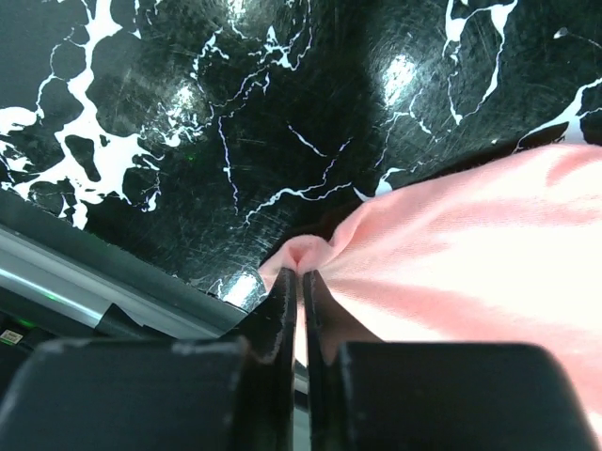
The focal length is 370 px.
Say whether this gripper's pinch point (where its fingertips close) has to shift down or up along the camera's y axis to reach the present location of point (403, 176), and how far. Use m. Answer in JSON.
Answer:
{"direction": "up", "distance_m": 0.038}

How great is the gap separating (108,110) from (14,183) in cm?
5.2

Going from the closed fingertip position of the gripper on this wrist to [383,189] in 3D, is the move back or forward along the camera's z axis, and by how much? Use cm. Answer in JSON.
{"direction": "back", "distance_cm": 1.9}

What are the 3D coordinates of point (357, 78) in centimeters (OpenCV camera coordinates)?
(1.6, -4.6, 11.2)

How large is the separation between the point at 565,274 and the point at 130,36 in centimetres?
17.2

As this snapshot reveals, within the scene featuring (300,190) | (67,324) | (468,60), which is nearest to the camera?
(468,60)

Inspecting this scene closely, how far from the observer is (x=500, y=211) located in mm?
128

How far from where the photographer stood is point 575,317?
0.491ft

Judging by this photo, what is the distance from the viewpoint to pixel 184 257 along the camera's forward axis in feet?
0.494

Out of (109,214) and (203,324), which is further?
(203,324)

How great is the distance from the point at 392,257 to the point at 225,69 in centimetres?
8.8

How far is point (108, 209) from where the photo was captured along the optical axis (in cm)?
14.1

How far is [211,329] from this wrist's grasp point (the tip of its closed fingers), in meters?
0.064

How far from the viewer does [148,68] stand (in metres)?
0.114

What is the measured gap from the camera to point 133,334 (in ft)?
0.569

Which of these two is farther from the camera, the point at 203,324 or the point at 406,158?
the point at 203,324

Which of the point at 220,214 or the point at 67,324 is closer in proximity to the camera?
the point at 220,214

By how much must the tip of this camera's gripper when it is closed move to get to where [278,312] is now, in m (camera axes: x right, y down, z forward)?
(-0.005, 0.003, -0.052)

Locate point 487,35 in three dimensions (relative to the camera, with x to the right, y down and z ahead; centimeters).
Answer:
(5.2, -5.5, 10.4)

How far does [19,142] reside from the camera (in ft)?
0.423

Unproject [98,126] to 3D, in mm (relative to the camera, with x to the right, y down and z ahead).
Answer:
(-70, -35, 124)

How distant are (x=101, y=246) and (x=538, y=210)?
0.169m

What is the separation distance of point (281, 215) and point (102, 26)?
8.1 centimetres

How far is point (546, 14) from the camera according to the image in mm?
100

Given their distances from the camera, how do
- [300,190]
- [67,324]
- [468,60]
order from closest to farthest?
[468,60] → [300,190] → [67,324]

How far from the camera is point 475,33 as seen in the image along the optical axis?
0.104 metres

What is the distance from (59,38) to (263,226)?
3.45 inches
